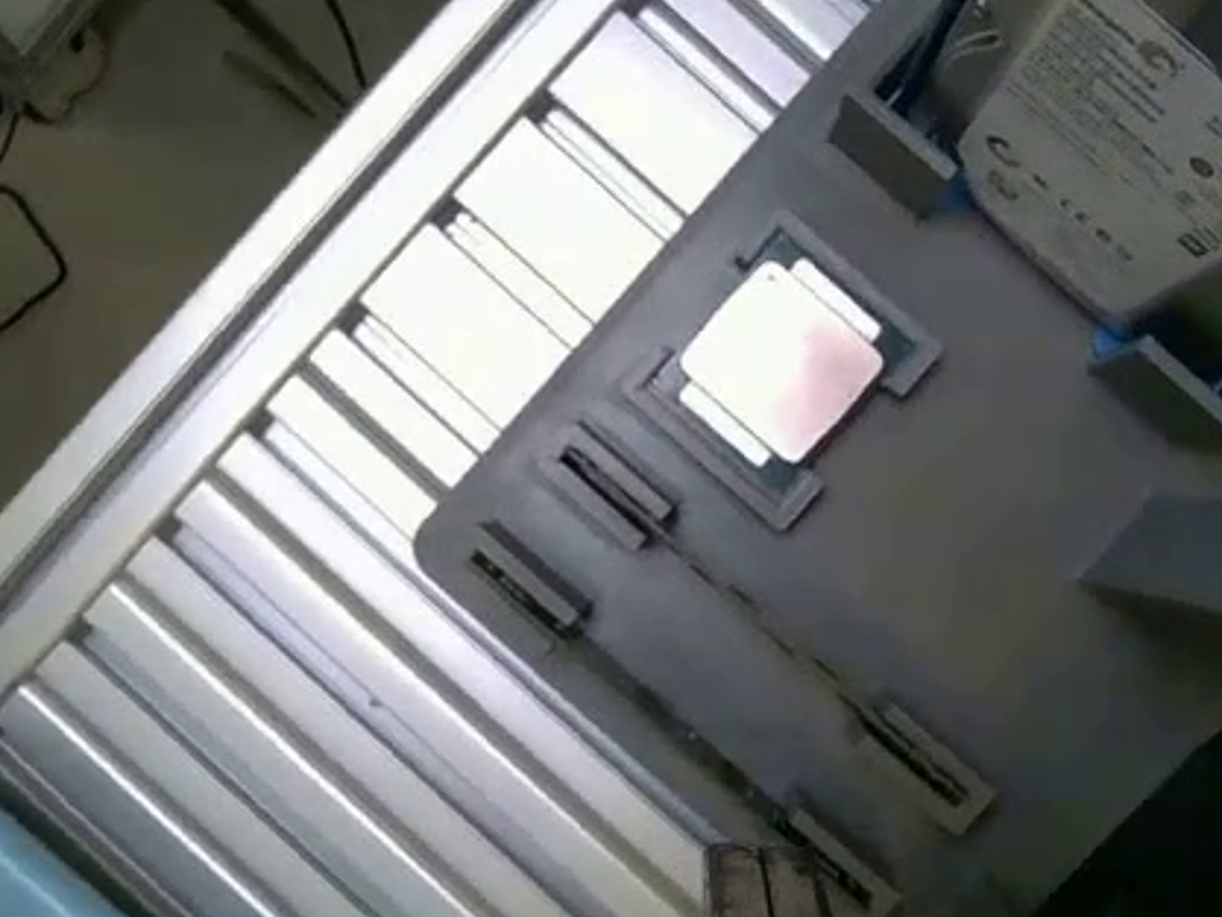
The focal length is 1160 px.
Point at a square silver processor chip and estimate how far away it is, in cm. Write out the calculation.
Location: (780, 364)
Edges: (720, 432), (843, 295)
Apparent size = √((843 − 720)² + (432 − 295)²) = 184 px
Actual size ≈ 4.8 cm
Depth = focal length × actual size / apparent size = 1160 × 4.8 / 184 = 30.3 cm
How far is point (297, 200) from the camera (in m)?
0.326
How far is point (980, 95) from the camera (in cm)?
25.2
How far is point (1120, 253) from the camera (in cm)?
26.5
